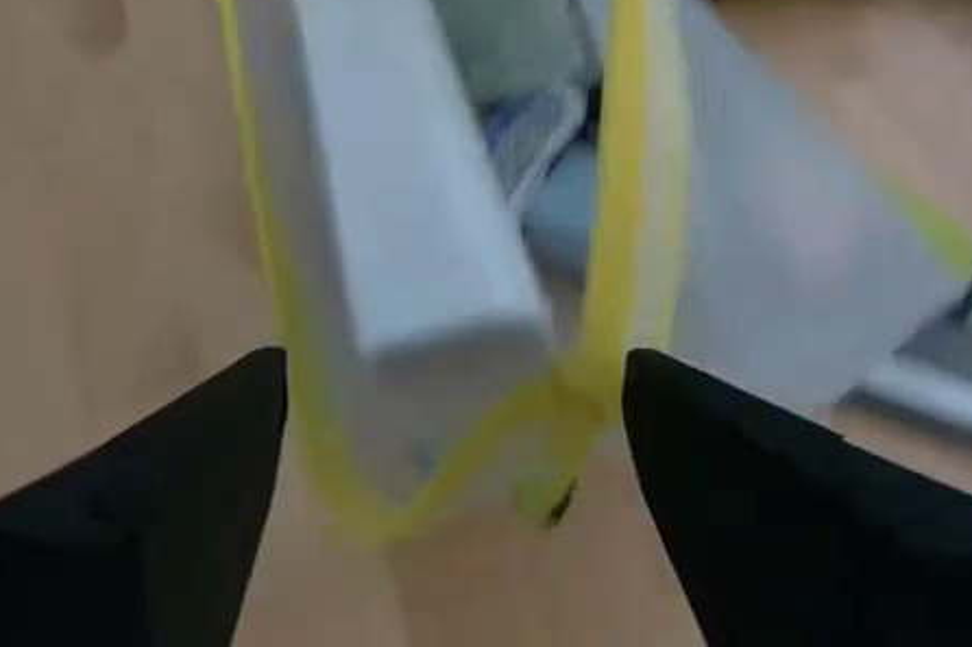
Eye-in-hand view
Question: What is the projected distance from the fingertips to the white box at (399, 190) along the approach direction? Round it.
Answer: Something like 3 centimetres.

